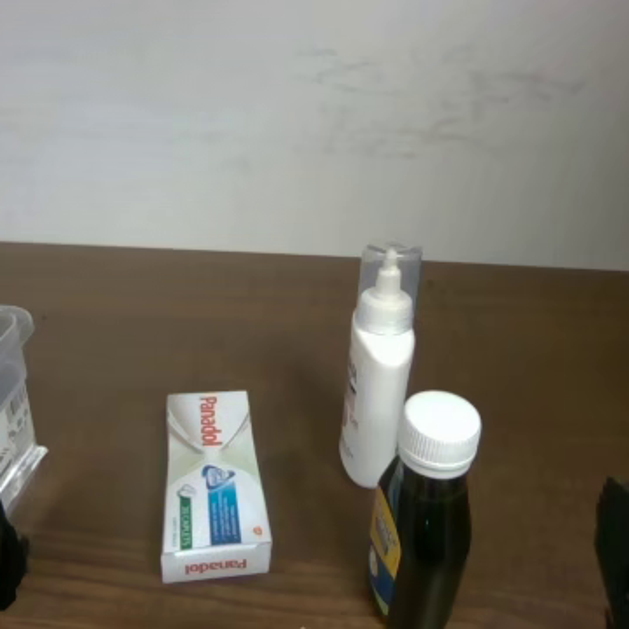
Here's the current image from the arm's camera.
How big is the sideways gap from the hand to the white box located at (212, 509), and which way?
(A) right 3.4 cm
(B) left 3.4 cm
B

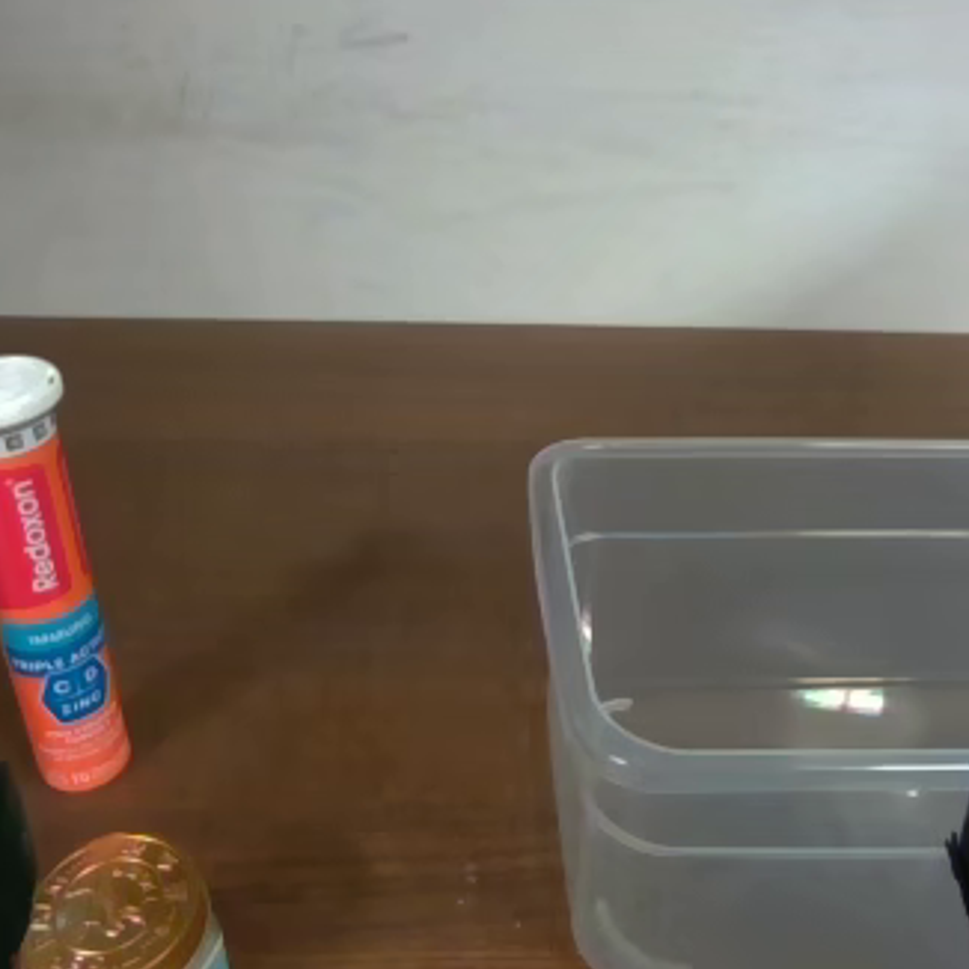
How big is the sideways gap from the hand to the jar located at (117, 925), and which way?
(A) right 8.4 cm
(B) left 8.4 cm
B

